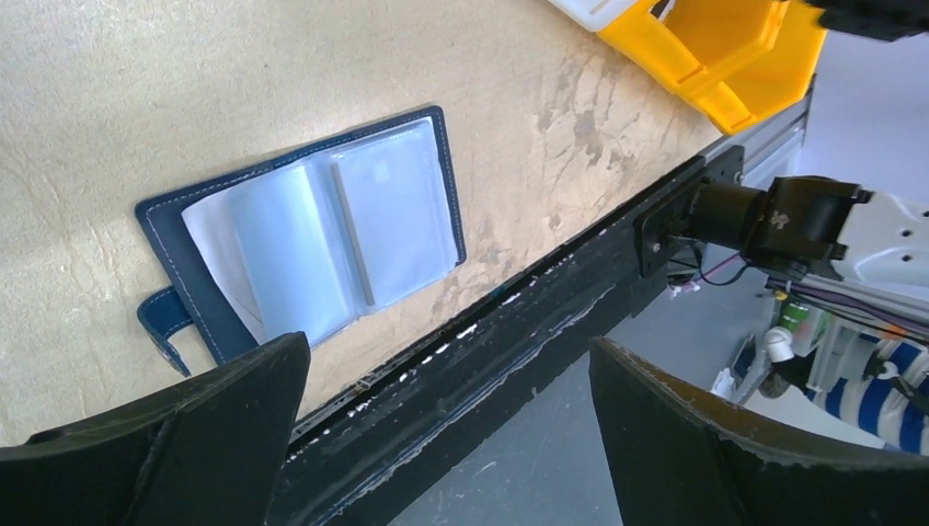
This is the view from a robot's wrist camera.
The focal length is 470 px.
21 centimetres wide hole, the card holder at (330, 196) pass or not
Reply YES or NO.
YES
